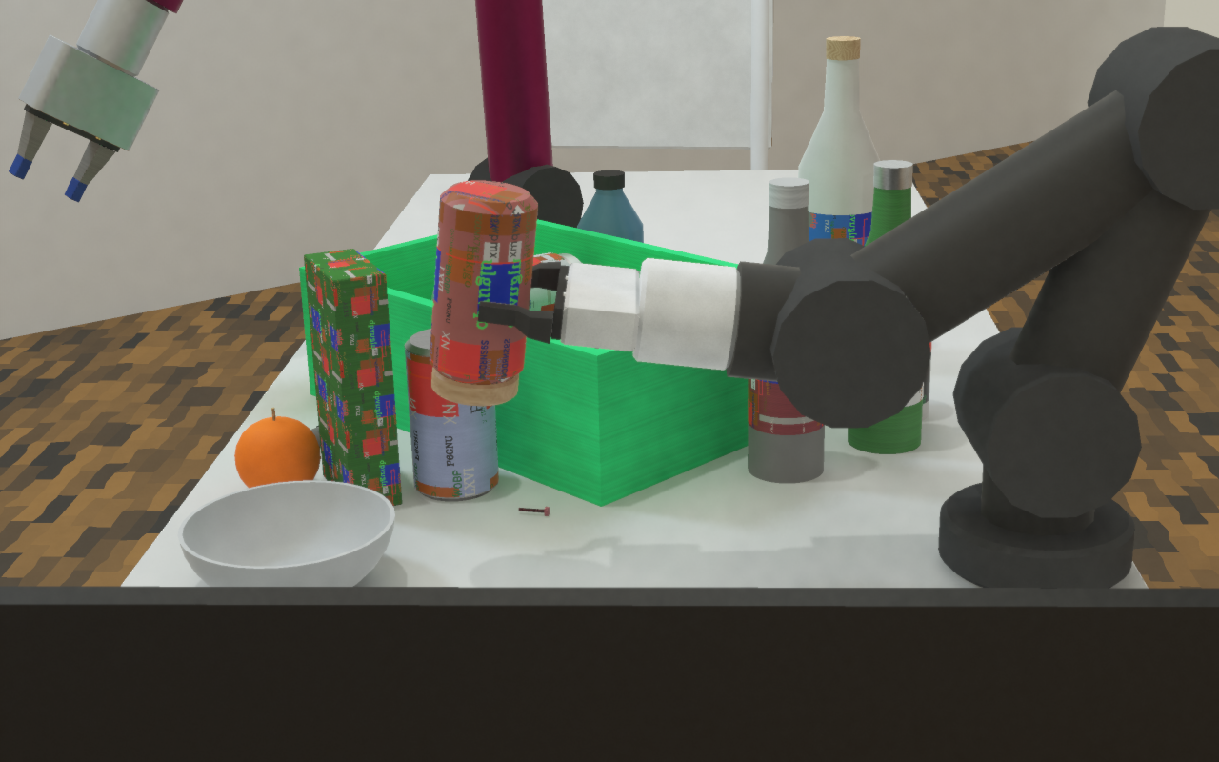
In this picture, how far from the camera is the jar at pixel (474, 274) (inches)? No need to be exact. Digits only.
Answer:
40
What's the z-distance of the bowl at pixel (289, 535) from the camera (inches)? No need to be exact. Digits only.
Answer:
45
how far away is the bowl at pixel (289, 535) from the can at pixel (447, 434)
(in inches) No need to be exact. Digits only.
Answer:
6
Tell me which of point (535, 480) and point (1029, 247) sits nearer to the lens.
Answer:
point (1029, 247)
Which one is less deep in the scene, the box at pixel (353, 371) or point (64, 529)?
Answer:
box at pixel (353, 371)
